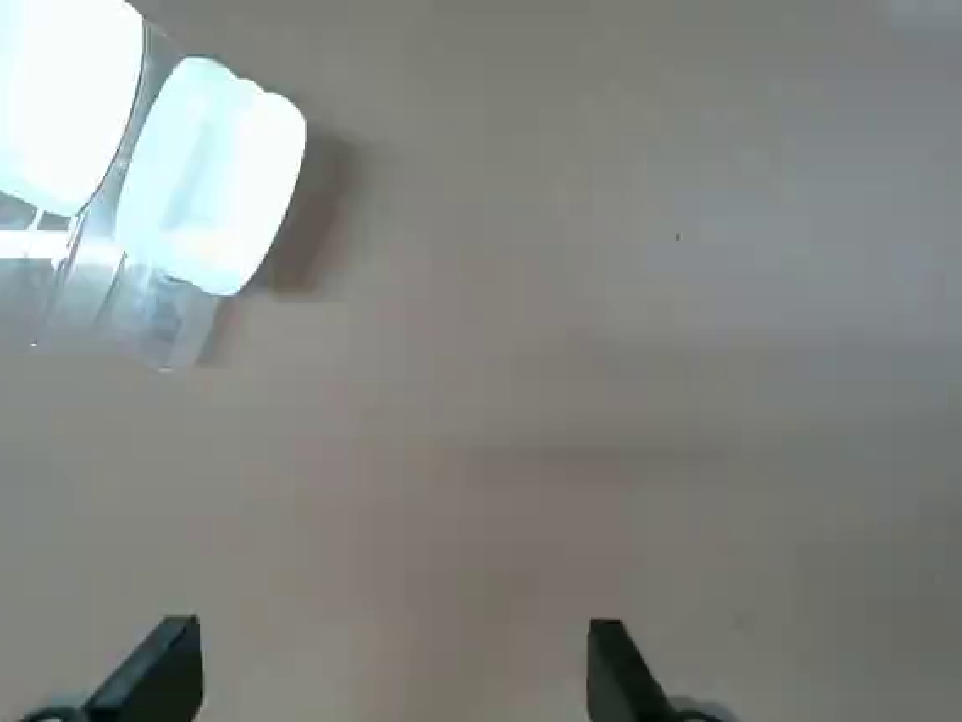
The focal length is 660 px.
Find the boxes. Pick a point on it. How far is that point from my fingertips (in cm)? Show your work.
Where the fingertips would meet: at (398, 629), depth ≈ 15.6 cm
Boxes: at (212, 170), depth ≈ 47.9 cm
Forward = object depth - fingertip depth = 47.9 - 15.6 = 32.3 cm
Right of the fingertips ≈ -15.3 cm
Down from the fingertips ≈ -23.1 cm
Total distance = sqrt(forward^2 + right^2 + down^2) = sqrt(32.3^2 + (-15.3)^2 + (-23.1)^2) = 42.6 cm
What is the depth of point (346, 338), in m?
0.61
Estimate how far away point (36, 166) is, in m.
0.41
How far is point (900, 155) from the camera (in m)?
0.59
